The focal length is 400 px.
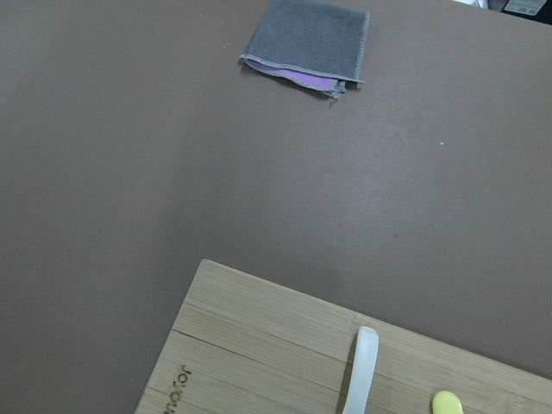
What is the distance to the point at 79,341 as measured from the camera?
0.33m

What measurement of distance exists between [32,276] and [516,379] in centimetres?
41.2

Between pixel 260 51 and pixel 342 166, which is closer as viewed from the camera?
pixel 342 166

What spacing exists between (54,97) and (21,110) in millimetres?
35

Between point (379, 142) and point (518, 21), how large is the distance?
27.5 centimetres

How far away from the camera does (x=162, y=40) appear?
0.46 meters

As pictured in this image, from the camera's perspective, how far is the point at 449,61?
473 mm

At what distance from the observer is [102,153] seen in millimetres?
398

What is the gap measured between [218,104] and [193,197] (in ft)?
0.37

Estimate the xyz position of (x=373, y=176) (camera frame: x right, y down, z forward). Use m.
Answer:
(0.098, -0.030, 0.406)

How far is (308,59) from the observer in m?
0.45

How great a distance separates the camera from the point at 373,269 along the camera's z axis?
36.6 cm

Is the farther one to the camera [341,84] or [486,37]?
[486,37]

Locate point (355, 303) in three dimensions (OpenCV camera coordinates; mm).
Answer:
(70, 86, 353)

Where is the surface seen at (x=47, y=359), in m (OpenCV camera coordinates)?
(-0.185, 0.124, 0.320)

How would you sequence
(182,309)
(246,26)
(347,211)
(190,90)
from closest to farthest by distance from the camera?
1. (182,309)
2. (347,211)
3. (190,90)
4. (246,26)

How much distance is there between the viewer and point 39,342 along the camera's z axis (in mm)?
325

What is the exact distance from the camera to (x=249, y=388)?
305 millimetres

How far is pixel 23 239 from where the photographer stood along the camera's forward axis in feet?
1.18

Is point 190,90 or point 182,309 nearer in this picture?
point 182,309

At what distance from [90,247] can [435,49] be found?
44.0 cm

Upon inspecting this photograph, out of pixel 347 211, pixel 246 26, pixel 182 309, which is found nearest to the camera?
pixel 182 309

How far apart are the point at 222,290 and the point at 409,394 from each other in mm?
168
